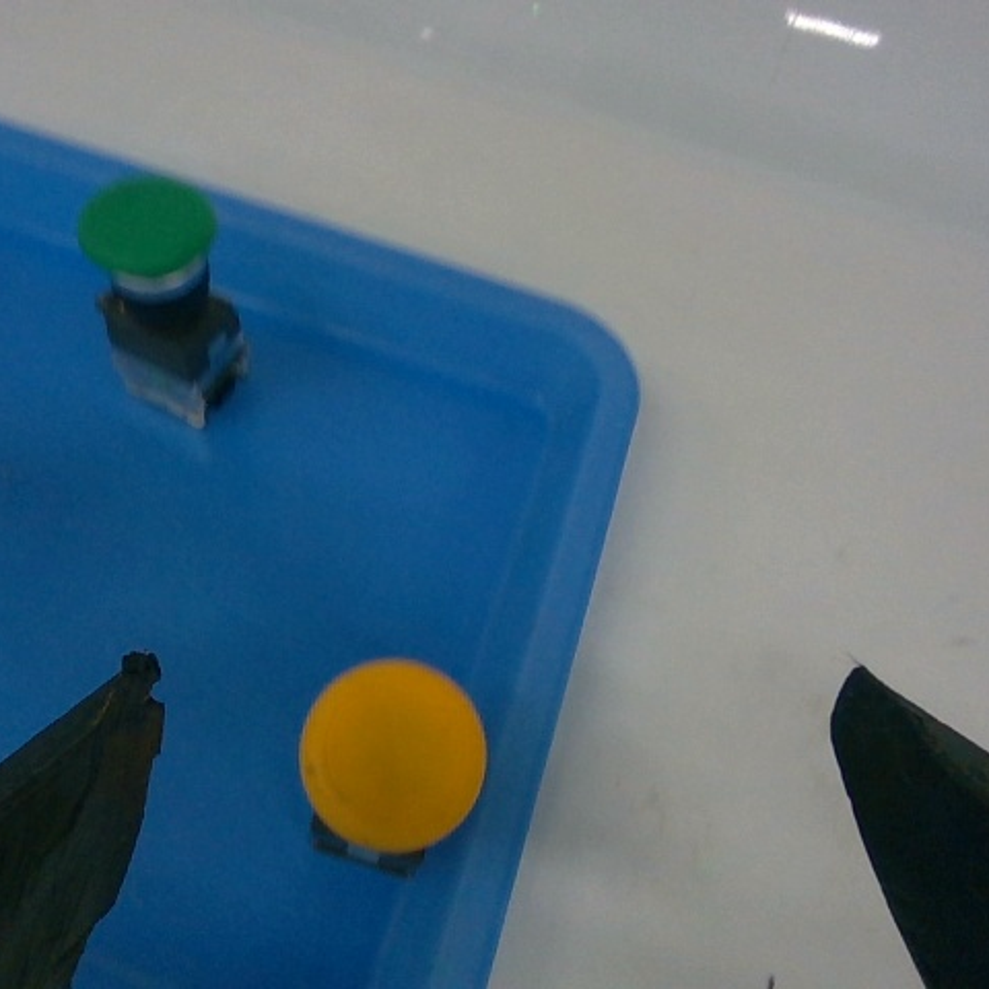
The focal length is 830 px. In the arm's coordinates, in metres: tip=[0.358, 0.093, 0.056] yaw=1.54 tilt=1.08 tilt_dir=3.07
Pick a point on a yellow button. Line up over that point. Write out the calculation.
Yellow button: pixel (392, 751)
Where the gripper would land: (438, 814)
Offset right in the picture ≈ -0.009 m
Offset up in the picture ≈ 0.012 m
Picture right, in the arm's axes = (cos(yaw), sin(yaw)) = (cos(1.54), sin(1.54)) = (0.031, 1.000)
Picture up, in the arm's axes = (-sin(yaw), cos(yaw)) = (-1.000, 0.031)
Move = offset right × picture right + offset up × picture up = -0.009 × (0.031, 1.000) + 0.012 × (-1.000, 0.031) = (-0.012, -0.009) m
Goal = tip + move = (0.358, 0.093) + (-0.012, -0.009) = (0.346, 0.084) m
Length of the move = √((-0.012)² + (-0.009)²) = 0.015 m
Lined up already (within 0.02 m)? 0.015 < 0.02, so yes
